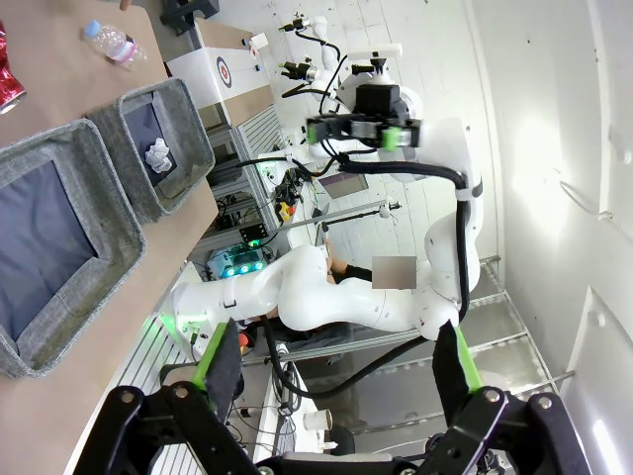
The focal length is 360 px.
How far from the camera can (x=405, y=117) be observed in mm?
474

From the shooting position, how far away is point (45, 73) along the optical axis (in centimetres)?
39.3

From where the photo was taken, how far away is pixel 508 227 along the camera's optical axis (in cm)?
332.0

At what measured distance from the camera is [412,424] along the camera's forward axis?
9.406 ft

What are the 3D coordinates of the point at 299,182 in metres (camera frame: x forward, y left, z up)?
(2.525, 0.149, 0.425)

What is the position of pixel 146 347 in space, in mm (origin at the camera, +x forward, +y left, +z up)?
(737, 398, -242)

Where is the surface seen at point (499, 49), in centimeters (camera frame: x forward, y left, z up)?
(243.3, -149.7, 160.4)

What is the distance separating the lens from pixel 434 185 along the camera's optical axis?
3.42m

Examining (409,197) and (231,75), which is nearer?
(231,75)

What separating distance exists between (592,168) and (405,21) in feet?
6.69

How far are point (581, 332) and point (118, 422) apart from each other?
3.02m

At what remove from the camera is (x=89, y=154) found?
0.43 m

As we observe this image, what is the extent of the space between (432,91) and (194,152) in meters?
2.86

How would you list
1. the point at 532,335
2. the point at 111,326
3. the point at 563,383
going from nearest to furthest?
1. the point at 111,326
2. the point at 563,383
3. the point at 532,335

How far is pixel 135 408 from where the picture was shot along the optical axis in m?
0.09

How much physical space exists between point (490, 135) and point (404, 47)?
1173 millimetres

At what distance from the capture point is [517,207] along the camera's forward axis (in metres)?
2.99

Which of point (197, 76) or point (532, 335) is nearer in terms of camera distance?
point (197, 76)

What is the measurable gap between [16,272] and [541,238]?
10.517ft

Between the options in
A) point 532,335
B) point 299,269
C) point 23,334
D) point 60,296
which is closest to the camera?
point 23,334

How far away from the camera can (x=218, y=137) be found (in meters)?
1.76

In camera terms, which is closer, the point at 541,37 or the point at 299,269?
the point at 299,269

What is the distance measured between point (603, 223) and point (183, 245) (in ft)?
7.37
